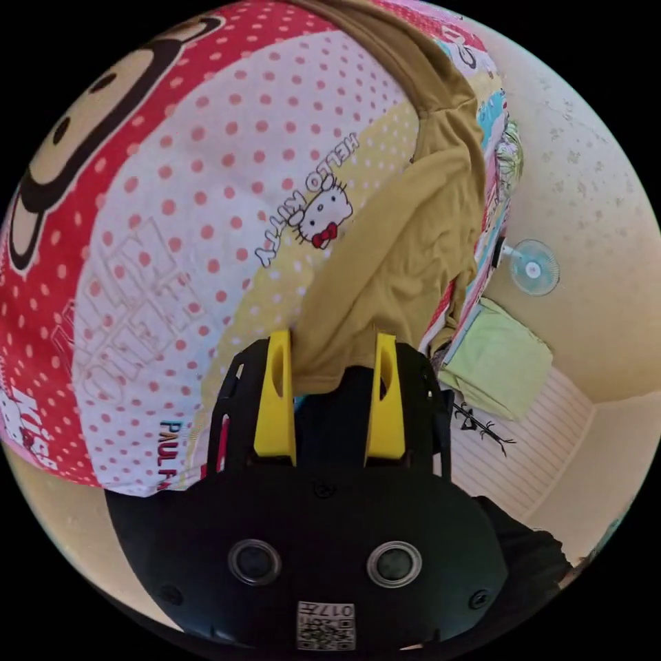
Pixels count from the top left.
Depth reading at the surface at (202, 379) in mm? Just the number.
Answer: 118
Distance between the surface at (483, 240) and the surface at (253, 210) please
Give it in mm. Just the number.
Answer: 743
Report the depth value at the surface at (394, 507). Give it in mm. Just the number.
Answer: 40
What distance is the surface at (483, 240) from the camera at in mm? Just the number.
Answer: 498
